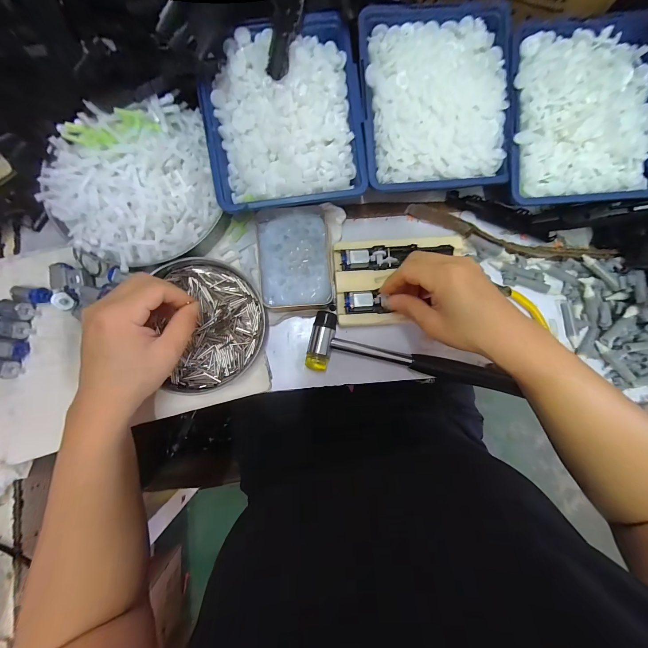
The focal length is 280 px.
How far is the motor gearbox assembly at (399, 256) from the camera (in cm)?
29.4
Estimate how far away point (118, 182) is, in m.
0.24
